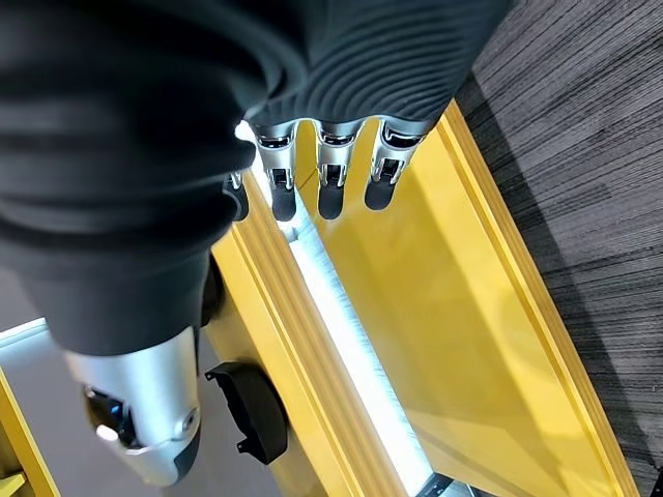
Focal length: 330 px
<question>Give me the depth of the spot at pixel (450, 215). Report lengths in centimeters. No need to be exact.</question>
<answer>That's 51 cm.</answer>
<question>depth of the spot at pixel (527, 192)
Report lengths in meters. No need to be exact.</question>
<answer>That's 0.59 m.</answer>
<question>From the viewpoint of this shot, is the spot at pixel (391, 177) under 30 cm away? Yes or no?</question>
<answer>yes</answer>
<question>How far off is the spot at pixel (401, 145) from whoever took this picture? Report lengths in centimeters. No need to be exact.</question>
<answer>I'd say 12 cm.</answer>
